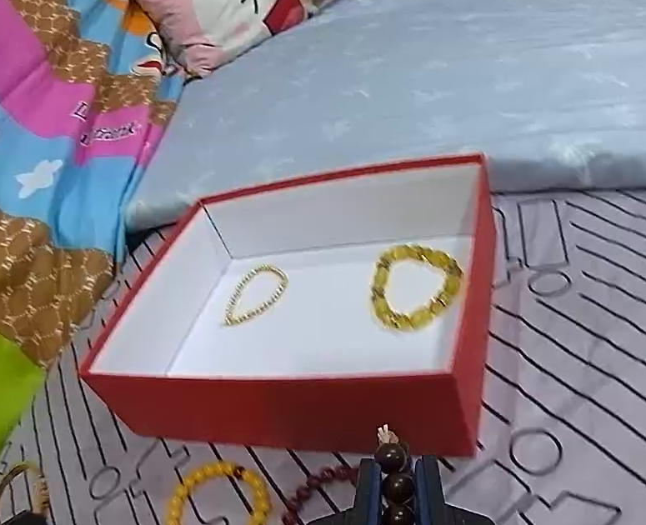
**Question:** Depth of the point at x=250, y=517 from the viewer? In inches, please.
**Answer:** Approximately 9.7 in.

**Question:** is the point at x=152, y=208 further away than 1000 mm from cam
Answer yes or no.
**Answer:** No.

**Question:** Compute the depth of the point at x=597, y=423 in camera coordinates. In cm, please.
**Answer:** Approximately 21.5 cm.

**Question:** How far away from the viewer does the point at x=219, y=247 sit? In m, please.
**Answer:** Approximately 0.436 m.

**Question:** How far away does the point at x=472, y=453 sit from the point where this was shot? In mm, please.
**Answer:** Approximately 226 mm.

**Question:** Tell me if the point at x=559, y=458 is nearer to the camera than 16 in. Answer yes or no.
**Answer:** Yes.

